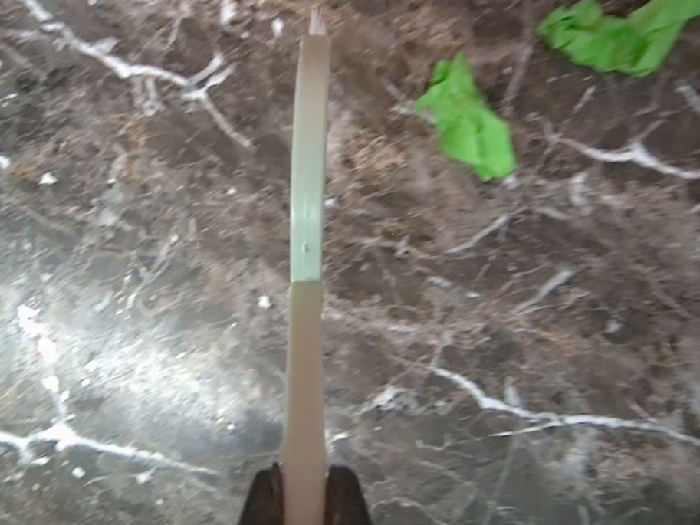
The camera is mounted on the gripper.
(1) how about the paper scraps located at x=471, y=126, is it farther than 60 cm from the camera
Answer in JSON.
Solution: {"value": false}
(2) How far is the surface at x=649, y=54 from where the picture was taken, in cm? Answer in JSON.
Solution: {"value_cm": 30}
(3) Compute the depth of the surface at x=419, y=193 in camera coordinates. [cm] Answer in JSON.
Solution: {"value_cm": 32}
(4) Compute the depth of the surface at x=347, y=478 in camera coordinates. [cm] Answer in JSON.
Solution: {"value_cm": 9}
